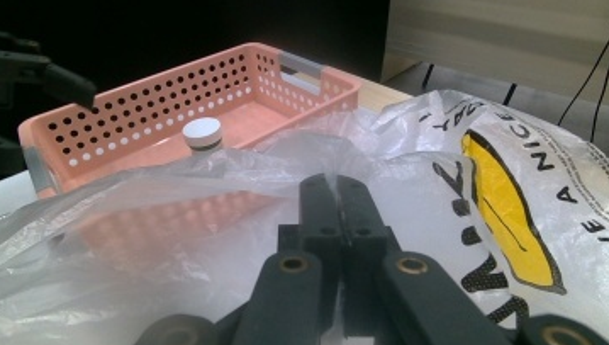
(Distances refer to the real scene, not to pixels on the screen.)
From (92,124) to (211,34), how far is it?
541 mm

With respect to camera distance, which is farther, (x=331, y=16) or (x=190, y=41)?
(x=331, y=16)

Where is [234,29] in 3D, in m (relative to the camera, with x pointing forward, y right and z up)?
(0.918, -0.173, 0.353)

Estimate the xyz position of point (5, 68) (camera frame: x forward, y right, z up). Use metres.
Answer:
(0.265, -0.219, 0.076)

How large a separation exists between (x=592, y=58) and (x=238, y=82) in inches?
48.10

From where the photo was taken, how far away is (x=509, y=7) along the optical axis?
127.9 cm

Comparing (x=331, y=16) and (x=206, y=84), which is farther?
(x=331, y=16)

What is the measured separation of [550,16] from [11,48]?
1.438m

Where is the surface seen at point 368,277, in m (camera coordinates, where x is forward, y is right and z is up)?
(0.081, 0.014, -0.023)

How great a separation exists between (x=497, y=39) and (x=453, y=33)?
166 mm

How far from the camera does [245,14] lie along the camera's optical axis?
92.1 centimetres

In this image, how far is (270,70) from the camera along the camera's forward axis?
1.595 feet

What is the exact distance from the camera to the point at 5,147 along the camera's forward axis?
0.699 ft

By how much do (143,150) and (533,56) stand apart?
4.447ft

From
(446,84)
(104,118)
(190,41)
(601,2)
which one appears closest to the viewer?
(104,118)

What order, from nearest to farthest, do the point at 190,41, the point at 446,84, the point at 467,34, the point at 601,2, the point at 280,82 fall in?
the point at 280,82 < the point at 190,41 < the point at 601,2 < the point at 467,34 < the point at 446,84

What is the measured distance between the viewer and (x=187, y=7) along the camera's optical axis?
803mm

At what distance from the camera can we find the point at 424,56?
62.59 inches

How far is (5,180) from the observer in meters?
0.437

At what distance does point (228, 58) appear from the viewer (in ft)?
1.610

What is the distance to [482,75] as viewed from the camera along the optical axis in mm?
1457

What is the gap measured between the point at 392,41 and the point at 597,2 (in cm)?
72.8
